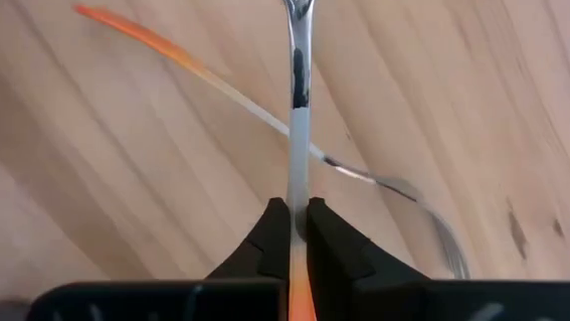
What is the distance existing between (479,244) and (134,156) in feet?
0.565

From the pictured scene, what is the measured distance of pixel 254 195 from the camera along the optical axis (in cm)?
15.3

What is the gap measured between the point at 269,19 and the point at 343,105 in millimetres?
49

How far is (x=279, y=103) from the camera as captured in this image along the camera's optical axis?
0.144 metres

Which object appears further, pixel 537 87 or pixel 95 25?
pixel 537 87

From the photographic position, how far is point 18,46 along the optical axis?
0.130 m

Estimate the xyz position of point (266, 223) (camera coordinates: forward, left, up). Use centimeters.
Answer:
(8.5, 0.5, -1.6)

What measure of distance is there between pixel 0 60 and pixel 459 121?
0.668 feet

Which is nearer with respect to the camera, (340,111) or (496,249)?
(340,111)

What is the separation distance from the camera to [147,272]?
0.156m

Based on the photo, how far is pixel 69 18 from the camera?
129 millimetres

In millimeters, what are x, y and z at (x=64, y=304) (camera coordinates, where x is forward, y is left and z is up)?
(34, 24, -16)

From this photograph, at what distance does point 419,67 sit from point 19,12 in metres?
0.171

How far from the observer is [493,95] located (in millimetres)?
152

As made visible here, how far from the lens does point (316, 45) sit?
0.462 feet

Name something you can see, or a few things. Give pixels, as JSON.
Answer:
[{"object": "orange-handled fork", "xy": [297, 94]}]

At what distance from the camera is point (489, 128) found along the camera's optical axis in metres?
0.155
